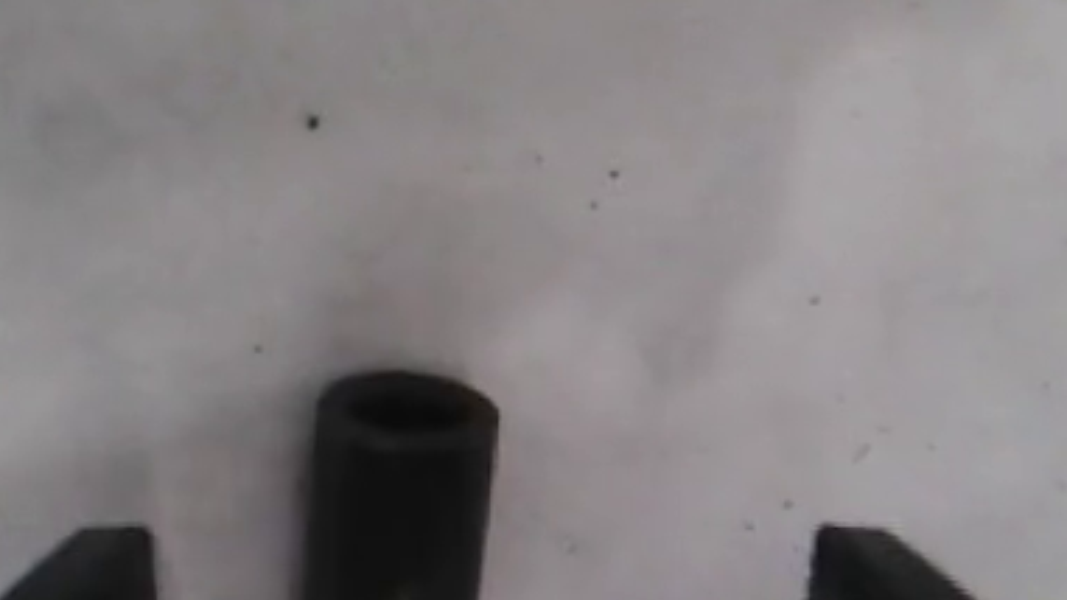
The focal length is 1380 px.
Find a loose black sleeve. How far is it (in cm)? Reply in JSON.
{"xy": [399, 567], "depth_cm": 12.8}
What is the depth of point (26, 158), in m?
0.120
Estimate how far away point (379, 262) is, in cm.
13.6
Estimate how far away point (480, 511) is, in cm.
13.3
